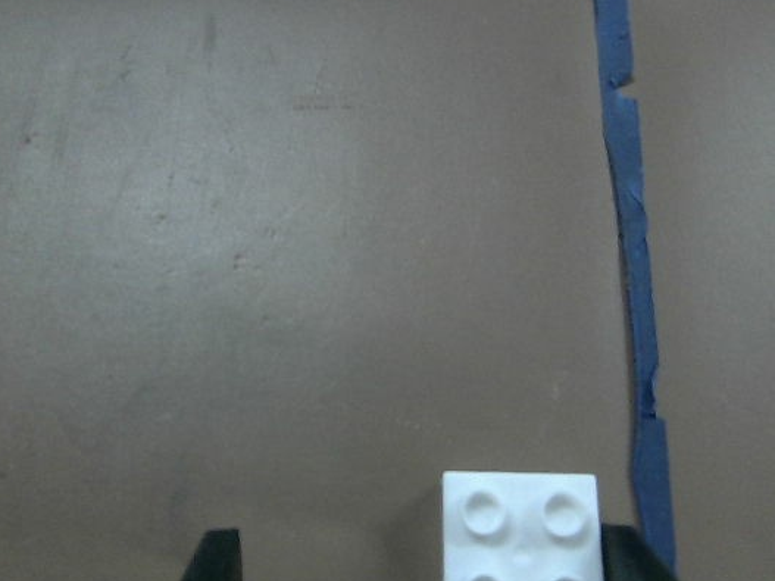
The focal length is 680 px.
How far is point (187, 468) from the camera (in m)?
0.168
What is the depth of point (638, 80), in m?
0.196
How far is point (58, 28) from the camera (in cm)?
21.3
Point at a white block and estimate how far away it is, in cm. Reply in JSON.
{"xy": [525, 578], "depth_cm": 13.6}
